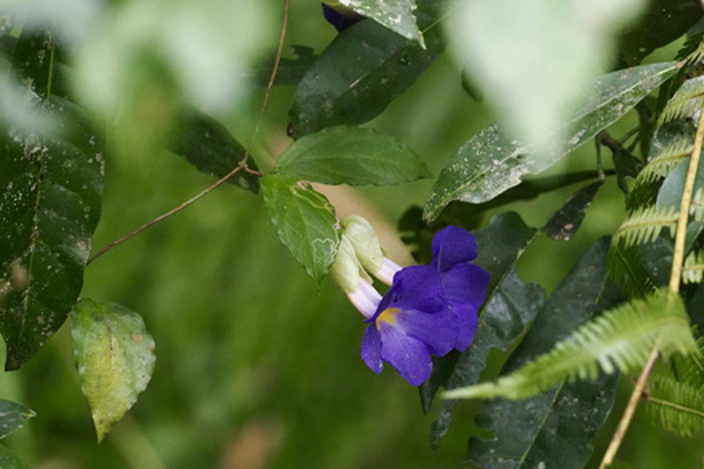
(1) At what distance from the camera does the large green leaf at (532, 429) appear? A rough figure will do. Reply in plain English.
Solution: The large green leaf at (532, 429) is at a depth of 61 cm.
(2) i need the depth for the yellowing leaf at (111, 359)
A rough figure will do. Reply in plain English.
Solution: Looking through the camera, the yellowing leaf at (111, 359) is about 59 cm away.
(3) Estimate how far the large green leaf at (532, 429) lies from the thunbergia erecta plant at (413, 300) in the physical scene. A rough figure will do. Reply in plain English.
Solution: The large green leaf at (532, 429) lies at a distance from the thunbergia erecta plant at (413, 300) of about 7 cm.
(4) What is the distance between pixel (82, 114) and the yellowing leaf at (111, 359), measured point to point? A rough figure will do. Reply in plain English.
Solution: Straight-line distance, pixel (82, 114) to the yellowing leaf at (111, 359): 10 cm.
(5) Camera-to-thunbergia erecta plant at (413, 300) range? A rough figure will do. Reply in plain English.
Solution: The scene depth at the thunbergia erecta plant at (413, 300) is 61 cm.
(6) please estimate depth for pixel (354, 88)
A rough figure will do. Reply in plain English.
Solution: The distance between the camera and pixel (354, 88) comes out to 65 cm.
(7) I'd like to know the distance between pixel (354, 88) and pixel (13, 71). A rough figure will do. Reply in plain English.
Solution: As the crow flies, pixel (354, 88) to pixel (13, 71) is 15 cm.
